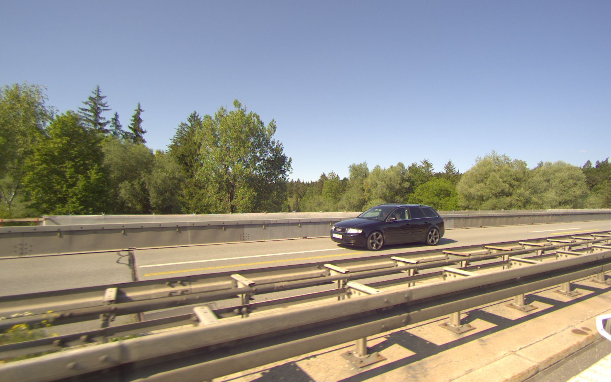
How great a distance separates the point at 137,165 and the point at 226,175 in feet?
54.8

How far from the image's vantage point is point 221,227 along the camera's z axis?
35.6 ft

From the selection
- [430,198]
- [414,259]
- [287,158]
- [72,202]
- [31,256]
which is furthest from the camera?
[430,198]

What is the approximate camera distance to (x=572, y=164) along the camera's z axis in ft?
175

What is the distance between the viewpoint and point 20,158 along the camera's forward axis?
48.4 feet

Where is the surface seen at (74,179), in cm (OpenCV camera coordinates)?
(-1137, -66, 1527)

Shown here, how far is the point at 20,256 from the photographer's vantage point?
305 inches

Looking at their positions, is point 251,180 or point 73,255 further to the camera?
point 251,180

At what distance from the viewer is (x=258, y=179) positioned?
44.8m

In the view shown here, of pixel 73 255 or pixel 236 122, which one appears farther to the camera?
pixel 236 122

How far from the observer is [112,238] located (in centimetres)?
915

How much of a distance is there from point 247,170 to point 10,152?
26042 mm

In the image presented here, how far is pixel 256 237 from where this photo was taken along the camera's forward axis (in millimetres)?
11278

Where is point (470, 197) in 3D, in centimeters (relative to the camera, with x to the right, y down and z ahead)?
(3072, 81, 5930)

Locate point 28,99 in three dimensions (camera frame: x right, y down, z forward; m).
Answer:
(-13.89, -4.48, 15.57)

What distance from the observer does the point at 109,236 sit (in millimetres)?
9103

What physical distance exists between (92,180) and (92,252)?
29.2 ft

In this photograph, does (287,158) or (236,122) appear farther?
(287,158)

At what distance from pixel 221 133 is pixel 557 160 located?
188ft

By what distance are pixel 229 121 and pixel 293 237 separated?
103 ft

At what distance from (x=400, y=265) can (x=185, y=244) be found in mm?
7570

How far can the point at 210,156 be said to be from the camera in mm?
40621

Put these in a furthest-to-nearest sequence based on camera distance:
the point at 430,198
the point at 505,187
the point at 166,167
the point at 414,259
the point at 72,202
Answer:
the point at 430,198 > the point at 505,187 > the point at 166,167 > the point at 72,202 > the point at 414,259
